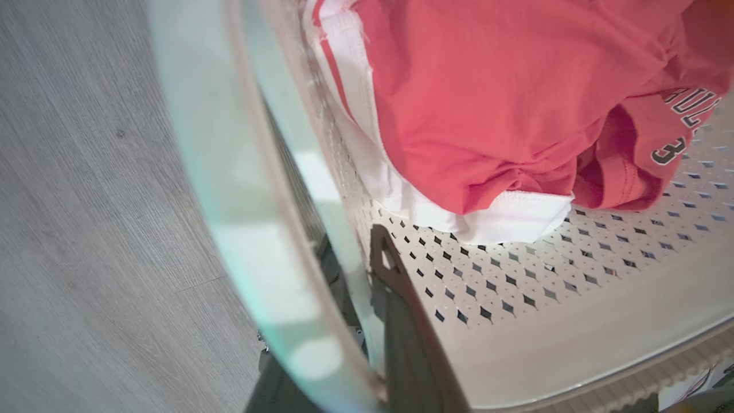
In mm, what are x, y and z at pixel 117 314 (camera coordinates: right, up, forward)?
(-398, -186, 431)

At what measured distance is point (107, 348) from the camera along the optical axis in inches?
17.71

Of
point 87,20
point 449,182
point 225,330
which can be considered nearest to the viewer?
point 449,182

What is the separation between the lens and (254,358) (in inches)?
19.67

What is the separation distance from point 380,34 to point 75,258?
0.532 metres

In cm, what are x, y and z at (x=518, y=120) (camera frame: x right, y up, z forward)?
(7.5, 3.8, 13.6)

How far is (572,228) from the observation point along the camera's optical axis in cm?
18.2

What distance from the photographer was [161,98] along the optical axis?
0.338 m

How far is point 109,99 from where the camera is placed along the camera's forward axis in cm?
32.8

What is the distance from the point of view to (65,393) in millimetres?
468

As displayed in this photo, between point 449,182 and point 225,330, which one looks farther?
point 225,330

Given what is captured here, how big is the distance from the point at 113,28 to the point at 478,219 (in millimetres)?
437

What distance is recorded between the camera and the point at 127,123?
341mm

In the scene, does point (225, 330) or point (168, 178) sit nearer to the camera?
point (168, 178)

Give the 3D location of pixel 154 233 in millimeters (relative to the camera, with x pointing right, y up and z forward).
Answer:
(-302, -50, 394)

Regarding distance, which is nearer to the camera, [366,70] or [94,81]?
[366,70]

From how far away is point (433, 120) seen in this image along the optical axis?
0.130 meters

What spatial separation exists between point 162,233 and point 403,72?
0.428 m

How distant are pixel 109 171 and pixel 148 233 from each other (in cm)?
9.6

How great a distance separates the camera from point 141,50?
0.317m

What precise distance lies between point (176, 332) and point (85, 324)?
141 mm

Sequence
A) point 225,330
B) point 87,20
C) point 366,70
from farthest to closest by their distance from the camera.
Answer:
point 225,330, point 87,20, point 366,70

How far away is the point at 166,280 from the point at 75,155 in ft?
0.688
